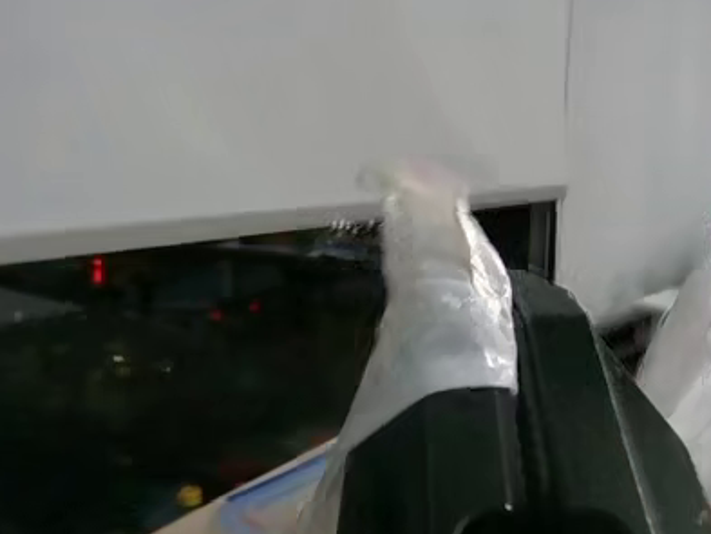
**Question:** Say the depth of the spot at pixel (485, 305). Use cm.
**Answer:** 7.9

**Question:** Is the spot at pixel (116, 234) nearer the camera than the spot at pixel (429, 352), or is it the reverse?
**Answer:** spot at pixel (429, 352)

**Question:** In this photo, does the spot at pixel (652, 464) lie less than 4 cm from the point the shot was taken from?
**Answer:** nope

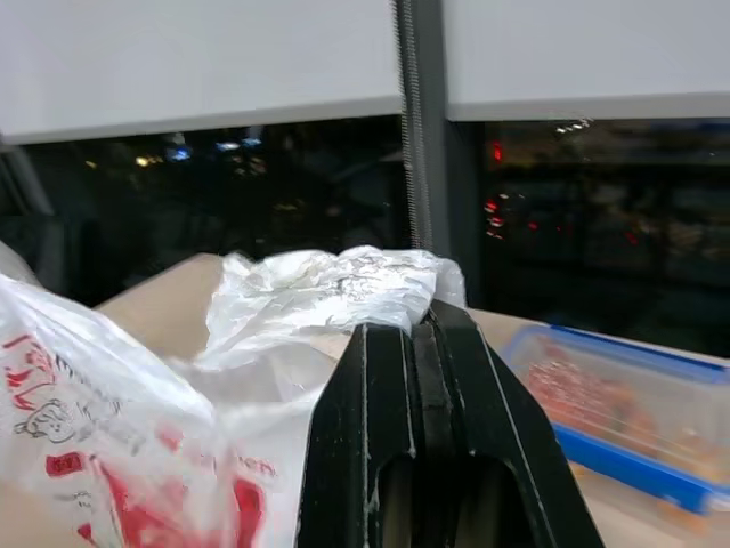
**Question:** Say the depth of the spot at pixel (118, 300). Use cm.
**Answer:** 81.7

**Question:** Is the spot at pixel (456, 22) nearer the camera than the spot at pixel (295, 347), or is it the reverse?
**Answer:** spot at pixel (295, 347)

**Question:** In this photo, does the spot at pixel (72, 348) lie less than 13 cm from the point the shot was taken from?
**Answer:** nope

